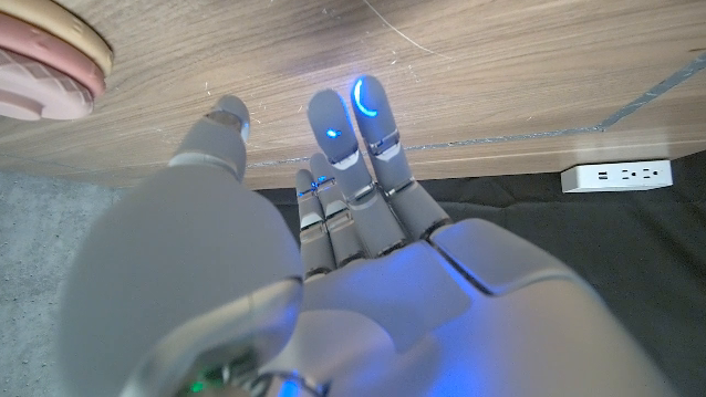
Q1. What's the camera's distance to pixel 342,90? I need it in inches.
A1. 10.0 inches.

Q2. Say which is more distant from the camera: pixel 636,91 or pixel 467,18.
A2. Pixel 636,91.

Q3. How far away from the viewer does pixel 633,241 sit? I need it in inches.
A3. 20.5 inches.

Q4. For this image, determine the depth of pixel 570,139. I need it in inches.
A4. 15.2 inches.

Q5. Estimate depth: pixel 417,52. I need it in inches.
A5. 8.0 inches.

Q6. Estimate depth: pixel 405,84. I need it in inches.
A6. 9.7 inches.

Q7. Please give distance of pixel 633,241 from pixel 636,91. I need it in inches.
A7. 17.0 inches.

